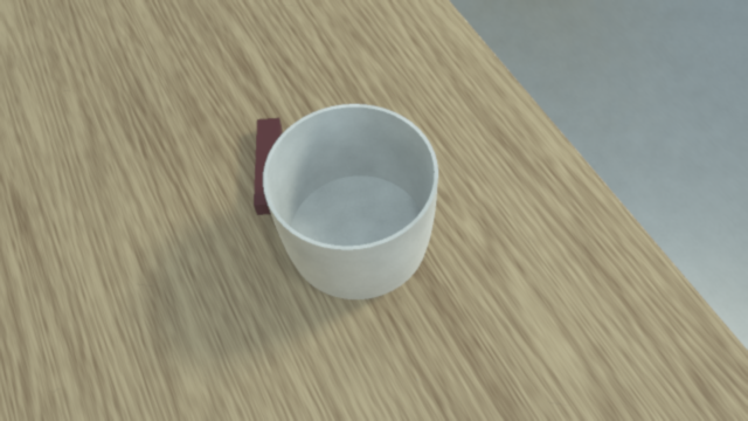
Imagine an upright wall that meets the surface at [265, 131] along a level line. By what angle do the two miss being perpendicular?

Around 0°

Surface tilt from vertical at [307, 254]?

Around 1°

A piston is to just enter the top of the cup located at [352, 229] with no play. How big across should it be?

Around 9.0 centimetres

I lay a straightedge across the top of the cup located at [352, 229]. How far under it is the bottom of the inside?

Around 6.6 centimetres

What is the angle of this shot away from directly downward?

Around 31°

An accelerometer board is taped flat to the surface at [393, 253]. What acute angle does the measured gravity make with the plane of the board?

Around 1°

